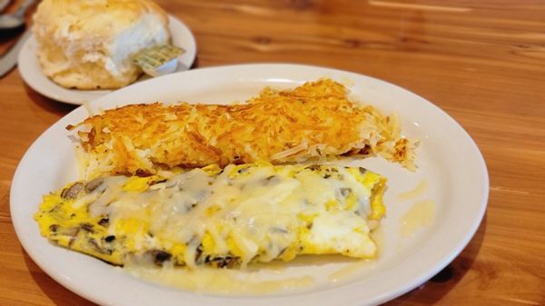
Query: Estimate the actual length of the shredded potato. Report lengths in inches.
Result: 8.6 in.
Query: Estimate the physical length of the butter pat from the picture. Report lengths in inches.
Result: 1.6 in.
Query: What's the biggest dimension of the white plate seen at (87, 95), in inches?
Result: 5.6 in.
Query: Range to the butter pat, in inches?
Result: 27.9 in.
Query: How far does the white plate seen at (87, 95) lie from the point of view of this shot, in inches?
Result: 27.5 in.
